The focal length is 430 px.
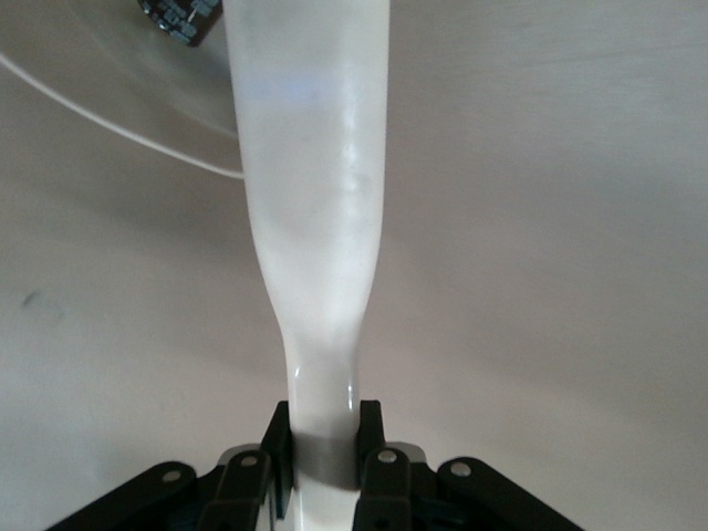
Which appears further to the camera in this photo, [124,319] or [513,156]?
[124,319]

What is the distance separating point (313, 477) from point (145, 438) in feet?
0.880

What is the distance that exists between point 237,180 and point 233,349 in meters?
0.121

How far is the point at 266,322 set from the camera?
285mm

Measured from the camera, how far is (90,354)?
31.0cm

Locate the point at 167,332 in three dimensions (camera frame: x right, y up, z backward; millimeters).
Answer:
(-131, -45, -295)

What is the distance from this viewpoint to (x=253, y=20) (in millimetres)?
109

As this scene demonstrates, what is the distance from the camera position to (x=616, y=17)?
19.0 centimetres

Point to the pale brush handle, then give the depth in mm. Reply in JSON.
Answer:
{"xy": [315, 221], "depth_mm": 127}

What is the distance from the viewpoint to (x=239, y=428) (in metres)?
0.332

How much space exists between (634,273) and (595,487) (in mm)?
196

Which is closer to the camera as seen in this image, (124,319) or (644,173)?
(644,173)

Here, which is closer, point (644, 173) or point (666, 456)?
point (644, 173)

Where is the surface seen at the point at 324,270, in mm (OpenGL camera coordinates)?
(-10, -1, -131)

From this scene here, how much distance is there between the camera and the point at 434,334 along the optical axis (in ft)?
0.918

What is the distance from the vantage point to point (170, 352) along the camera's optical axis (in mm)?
303

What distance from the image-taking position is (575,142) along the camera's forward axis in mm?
217

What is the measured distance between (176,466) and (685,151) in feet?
0.861
